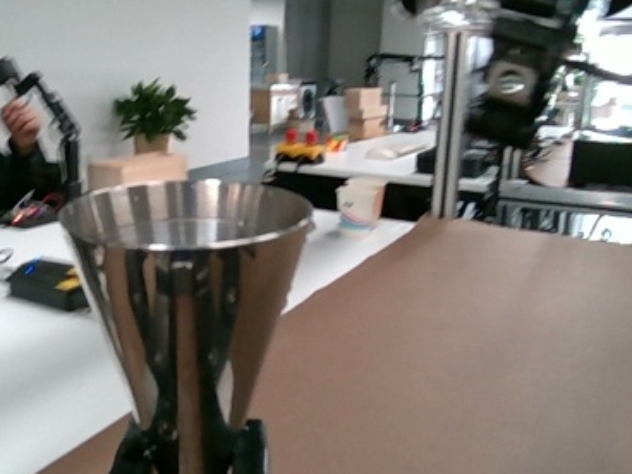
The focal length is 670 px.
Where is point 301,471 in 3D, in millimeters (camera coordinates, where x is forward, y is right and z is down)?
(493, -11, 172)

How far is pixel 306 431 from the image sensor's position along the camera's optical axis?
1.797 feet

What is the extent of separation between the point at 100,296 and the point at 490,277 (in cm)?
93.0

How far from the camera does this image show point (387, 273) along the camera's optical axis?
0.99 meters

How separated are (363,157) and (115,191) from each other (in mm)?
2198

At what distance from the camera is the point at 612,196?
176.1 cm

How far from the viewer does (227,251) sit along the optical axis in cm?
10.3

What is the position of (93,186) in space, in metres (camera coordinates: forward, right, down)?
(1.382, -0.477, -0.109)

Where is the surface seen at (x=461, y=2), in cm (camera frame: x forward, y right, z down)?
(27.4, 5.8, -9.4)

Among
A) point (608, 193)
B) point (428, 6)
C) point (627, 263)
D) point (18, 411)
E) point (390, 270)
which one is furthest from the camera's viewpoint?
point (608, 193)

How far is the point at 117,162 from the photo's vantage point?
1389 mm

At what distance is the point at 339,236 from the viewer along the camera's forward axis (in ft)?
4.03

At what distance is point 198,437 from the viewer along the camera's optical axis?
0.12m

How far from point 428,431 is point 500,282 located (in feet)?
1.48

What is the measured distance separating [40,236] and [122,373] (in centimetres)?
109.7

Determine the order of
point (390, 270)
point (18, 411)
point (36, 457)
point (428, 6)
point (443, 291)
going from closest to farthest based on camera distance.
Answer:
point (428, 6)
point (36, 457)
point (18, 411)
point (443, 291)
point (390, 270)

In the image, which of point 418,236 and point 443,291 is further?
point 418,236

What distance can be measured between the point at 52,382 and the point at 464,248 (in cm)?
74.5

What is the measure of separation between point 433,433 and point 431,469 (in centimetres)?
5.2

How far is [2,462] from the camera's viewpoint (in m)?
0.48

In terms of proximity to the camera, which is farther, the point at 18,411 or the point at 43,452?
the point at 18,411

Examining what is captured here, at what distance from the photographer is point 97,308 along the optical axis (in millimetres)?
113

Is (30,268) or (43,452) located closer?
(43,452)
